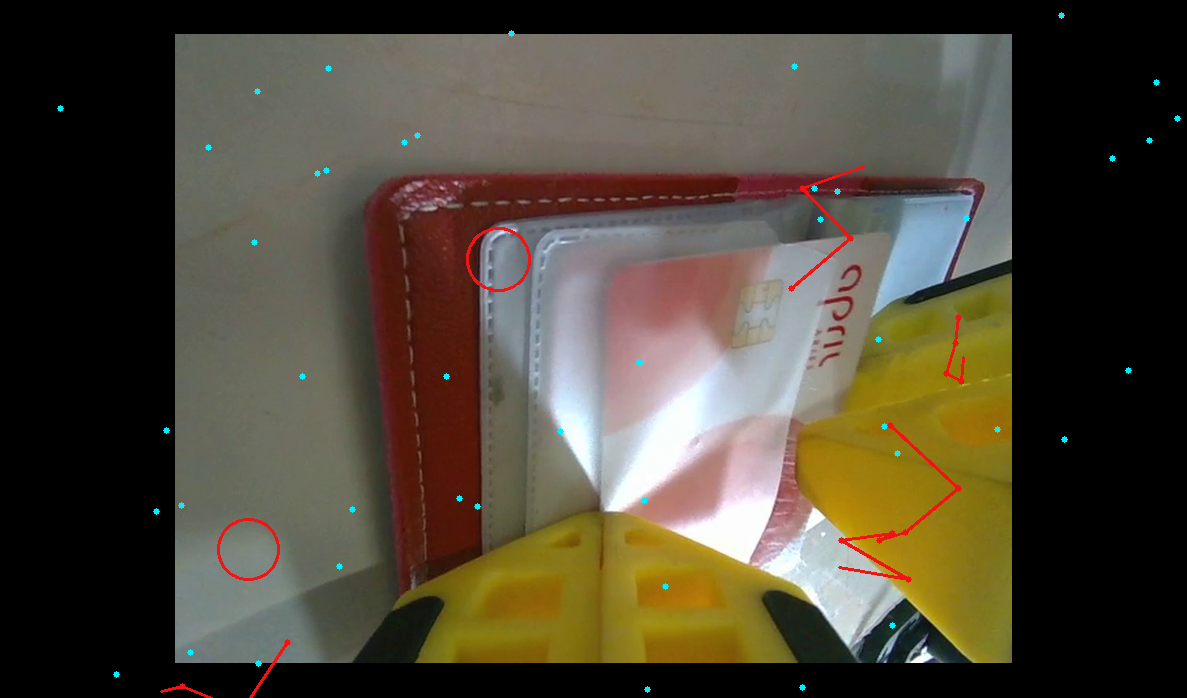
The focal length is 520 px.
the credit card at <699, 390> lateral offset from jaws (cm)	1.6 right
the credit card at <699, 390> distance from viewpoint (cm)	8.8
